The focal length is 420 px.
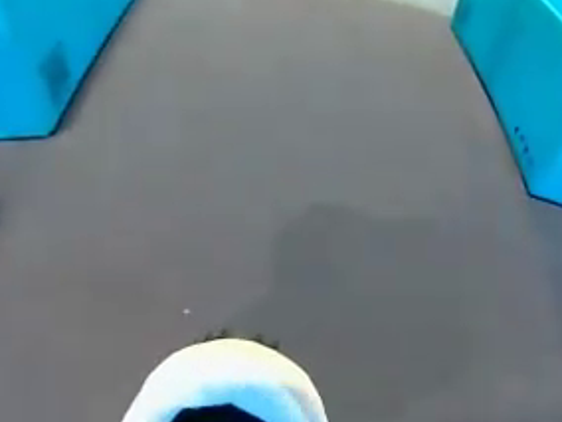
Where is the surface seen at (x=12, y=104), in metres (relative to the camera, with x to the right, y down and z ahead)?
(-0.200, -0.097, 0.272)

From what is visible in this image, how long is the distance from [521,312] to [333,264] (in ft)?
0.475

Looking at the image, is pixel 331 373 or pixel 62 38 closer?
pixel 331 373

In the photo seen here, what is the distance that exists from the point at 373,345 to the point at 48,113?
0.294 meters

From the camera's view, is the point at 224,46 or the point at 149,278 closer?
the point at 149,278

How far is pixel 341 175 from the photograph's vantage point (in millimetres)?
304

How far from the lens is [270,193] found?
287 millimetres

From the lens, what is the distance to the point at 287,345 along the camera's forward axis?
0.737ft

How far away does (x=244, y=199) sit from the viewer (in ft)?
0.924

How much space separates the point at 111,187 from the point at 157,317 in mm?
107

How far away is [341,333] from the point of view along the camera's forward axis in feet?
0.763

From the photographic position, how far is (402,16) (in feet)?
1.613

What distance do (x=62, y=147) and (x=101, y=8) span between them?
17.4 cm

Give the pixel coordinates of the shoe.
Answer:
[285, 401]

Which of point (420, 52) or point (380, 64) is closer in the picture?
point (380, 64)

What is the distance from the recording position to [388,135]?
1.110 ft

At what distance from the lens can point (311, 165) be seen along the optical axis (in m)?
0.306

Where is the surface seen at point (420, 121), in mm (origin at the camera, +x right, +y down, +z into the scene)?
(126, -84, 357)
